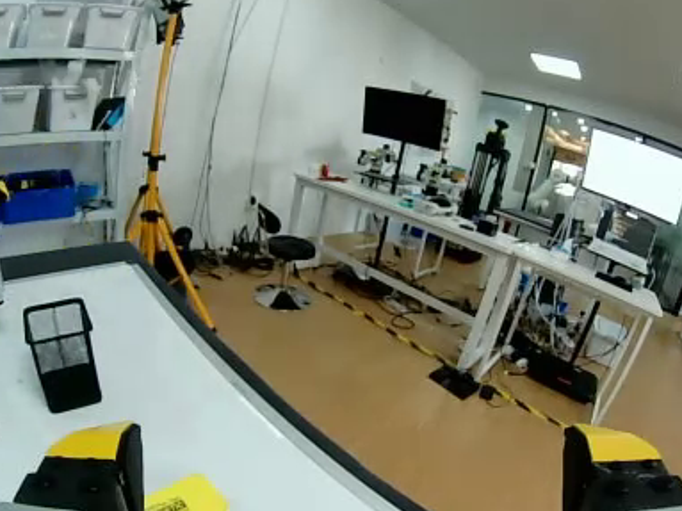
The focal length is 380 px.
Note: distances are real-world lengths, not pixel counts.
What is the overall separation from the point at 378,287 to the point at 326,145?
4.761ft

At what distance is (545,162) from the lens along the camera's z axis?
494.2 centimetres

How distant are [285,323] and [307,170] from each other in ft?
5.520

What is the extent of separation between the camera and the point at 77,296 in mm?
528

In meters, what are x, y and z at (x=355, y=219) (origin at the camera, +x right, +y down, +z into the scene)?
(0.152, -0.384, 4.040)

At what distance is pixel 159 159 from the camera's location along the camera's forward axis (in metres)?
1.700

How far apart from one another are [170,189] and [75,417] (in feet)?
7.836

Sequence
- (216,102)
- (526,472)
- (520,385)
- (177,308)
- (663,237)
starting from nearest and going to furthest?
(177,308), (526,472), (520,385), (216,102), (663,237)

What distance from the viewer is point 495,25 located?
3232mm

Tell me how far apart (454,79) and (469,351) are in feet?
13.764

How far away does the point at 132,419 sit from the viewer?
0.332 meters

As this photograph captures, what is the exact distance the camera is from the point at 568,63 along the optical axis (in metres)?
3.402

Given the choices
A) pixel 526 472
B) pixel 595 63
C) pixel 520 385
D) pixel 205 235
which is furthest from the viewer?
pixel 595 63

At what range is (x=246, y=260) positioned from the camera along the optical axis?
8.954 ft

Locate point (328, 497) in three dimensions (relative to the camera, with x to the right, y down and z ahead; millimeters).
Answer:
(-13, 225, 298)

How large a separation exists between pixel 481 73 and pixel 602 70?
227.2cm

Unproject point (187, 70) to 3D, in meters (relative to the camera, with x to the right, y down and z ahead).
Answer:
(-1.061, -1.282, 2.216)

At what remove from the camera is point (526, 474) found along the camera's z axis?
121.4 centimetres

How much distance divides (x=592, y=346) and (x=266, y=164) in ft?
9.374

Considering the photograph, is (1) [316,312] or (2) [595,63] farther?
(2) [595,63]

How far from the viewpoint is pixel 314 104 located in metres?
3.141

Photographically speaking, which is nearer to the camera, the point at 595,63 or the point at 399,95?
the point at 399,95

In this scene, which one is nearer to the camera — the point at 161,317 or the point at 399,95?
the point at 161,317
